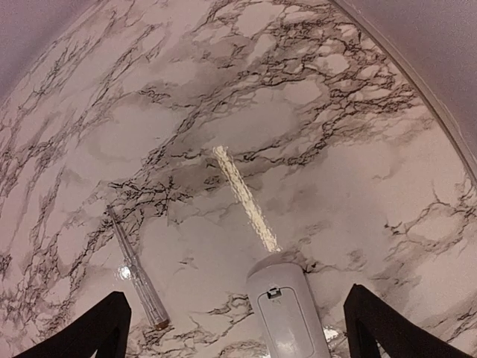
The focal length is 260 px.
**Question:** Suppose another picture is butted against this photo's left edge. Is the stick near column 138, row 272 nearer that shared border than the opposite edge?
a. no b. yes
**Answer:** b

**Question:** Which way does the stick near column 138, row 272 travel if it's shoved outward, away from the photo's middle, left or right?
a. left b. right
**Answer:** a

